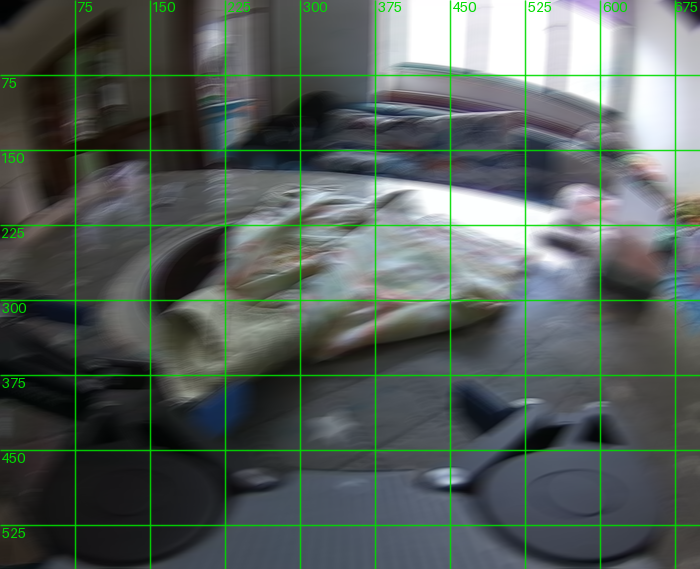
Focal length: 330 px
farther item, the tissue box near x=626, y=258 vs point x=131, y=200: point x=131, y=200
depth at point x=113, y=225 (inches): 18
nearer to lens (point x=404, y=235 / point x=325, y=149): point x=404, y=235
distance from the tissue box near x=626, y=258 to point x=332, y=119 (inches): 75
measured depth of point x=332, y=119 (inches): 71
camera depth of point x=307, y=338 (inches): 9
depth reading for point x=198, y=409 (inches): 4
